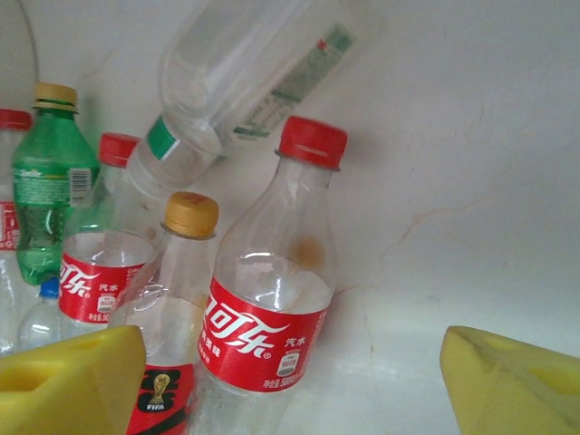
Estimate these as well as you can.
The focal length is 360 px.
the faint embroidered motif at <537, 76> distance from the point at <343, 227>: no faint embroidered motif visible
depth reading for the yellow-capped bottle at <177, 299>: 8.2 inches
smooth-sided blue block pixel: not found
pixel of the red-capped bottle: <272, 308>
